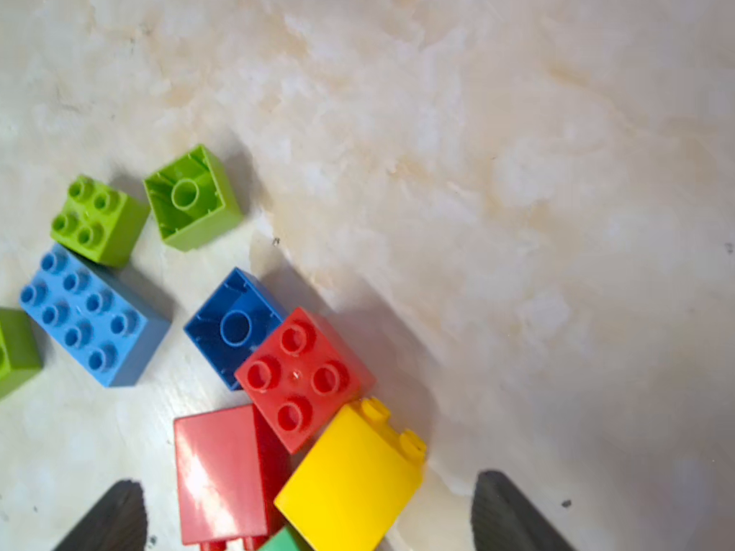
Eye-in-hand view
Which way would a fan aimed from the red lego brick @ (299, 377) at the blue brick @ (103, 323) push the air, right or left as seen by the camera?

left

If the blue brick @ (103, 323) rolls and bumps the red lego brick @ (299, 377), does the red lego brick @ (299, 377) get pushed right or left as the camera sees it?

right

